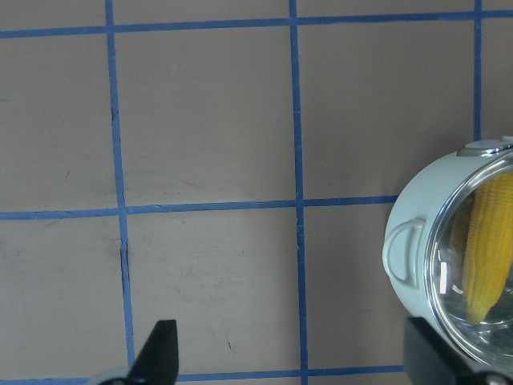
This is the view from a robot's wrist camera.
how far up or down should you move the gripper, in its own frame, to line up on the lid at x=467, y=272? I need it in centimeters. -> The up/down move of the end effector in its own frame that lines it up with the lid at x=467, y=272 is 6.7 cm down.
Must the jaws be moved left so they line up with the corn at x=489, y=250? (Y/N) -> N.
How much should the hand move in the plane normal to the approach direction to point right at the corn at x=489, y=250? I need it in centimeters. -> The gripper should go 25.1 cm to the right and 3.5 cm down.
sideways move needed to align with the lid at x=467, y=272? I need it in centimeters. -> 23.8 cm to the right, roughly.
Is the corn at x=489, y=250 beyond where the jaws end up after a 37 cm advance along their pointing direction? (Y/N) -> N.
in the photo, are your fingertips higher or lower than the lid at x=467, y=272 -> In the photo, the fingertips appear lower than the lid at x=467, y=272.
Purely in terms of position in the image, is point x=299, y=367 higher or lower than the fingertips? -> In the image, point x=299, y=367 appears lower than the fingertips.
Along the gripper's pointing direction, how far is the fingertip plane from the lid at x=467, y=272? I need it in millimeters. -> The lid at x=467, y=272 is 278 mm ahead.
